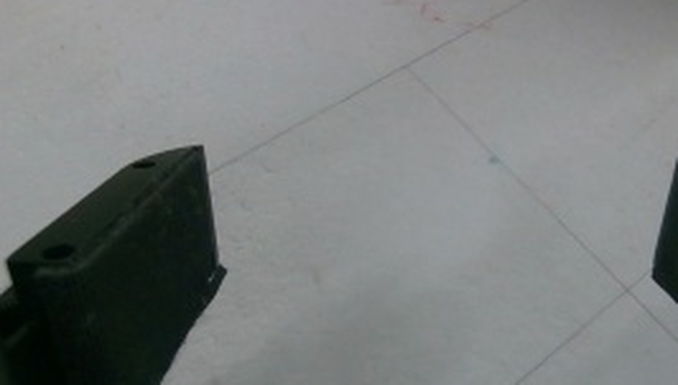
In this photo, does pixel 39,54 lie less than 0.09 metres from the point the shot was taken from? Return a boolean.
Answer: False
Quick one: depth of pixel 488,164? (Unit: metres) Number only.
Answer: 0.154
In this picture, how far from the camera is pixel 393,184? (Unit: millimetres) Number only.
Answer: 153
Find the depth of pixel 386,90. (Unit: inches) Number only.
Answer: 6.7
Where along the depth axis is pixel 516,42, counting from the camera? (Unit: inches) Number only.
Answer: 7.0
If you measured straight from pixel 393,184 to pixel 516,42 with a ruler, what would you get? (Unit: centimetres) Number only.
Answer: 6.8
